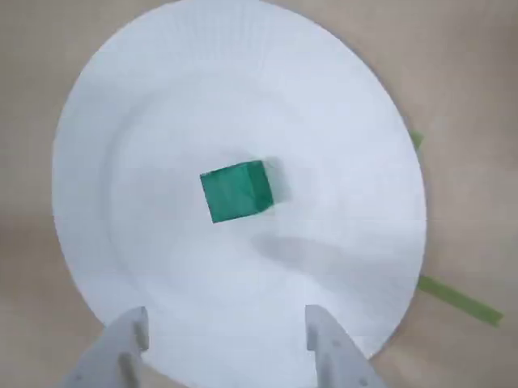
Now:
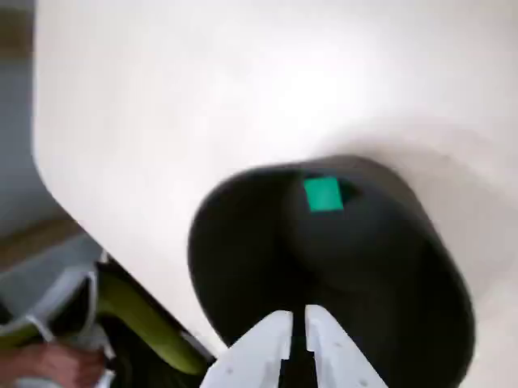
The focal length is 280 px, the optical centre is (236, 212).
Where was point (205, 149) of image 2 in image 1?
out of view
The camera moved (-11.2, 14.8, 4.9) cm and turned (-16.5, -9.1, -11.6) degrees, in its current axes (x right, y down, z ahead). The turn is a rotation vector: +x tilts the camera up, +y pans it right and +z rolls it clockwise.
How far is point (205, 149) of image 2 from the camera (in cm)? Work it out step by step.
In image 1: out of view, so can't triangulate
Estimated depth ~ 29.2 cm
